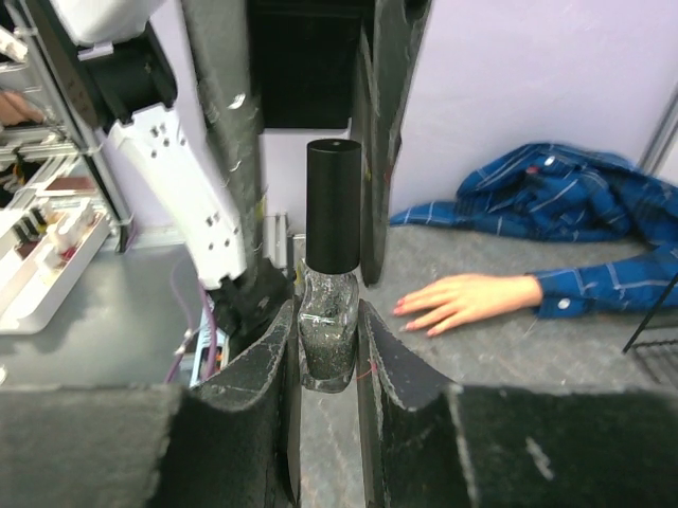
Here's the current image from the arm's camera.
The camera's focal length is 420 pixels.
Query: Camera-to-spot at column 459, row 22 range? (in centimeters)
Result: About 62.4 cm.
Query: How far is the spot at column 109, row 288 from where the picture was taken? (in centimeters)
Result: About 67.6 cm.
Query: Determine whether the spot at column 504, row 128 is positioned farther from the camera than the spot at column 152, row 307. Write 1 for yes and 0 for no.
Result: 1
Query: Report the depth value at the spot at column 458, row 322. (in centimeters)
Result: About 57.0 cm.
